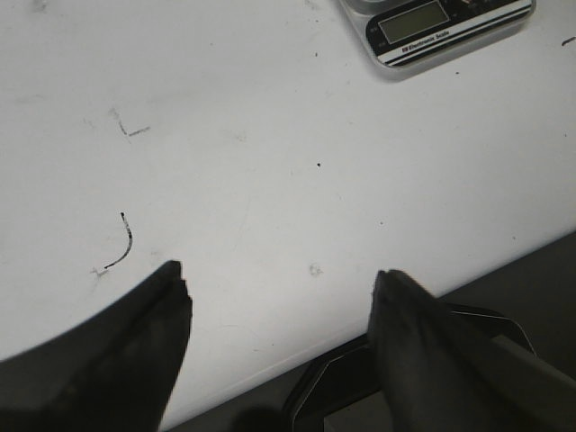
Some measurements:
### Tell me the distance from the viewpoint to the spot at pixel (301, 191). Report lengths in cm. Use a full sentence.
The z-distance from the camera to the spot at pixel (301, 191) is 33.5 centimetres.

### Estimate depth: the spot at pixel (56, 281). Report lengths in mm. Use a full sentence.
The spot at pixel (56, 281) appears at a camera distance of 315 millimetres.

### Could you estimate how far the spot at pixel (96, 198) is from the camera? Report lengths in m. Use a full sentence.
The range from the camera to the spot at pixel (96, 198) is 0.332 metres.

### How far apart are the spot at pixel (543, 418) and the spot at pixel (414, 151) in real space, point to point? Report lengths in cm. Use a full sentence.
The vector from the spot at pixel (543, 418) to the spot at pixel (414, 151) has a length of 29.8 centimetres.

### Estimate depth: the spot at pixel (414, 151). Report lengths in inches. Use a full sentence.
The distance between the lens and the spot at pixel (414, 151) is 13.6 inches.

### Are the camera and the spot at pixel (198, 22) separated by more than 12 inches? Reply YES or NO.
YES.

